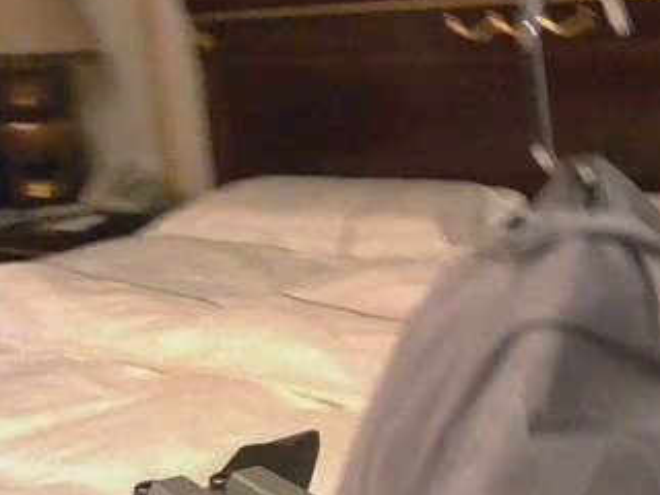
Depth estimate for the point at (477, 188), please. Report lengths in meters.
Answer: Close to 2.0 meters.
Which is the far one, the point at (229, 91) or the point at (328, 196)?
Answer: The point at (229, 91), by depth.
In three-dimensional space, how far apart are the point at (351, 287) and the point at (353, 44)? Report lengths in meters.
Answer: Just about 1.0 meters.
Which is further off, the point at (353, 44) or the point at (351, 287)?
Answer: It's the point at (353, 44).
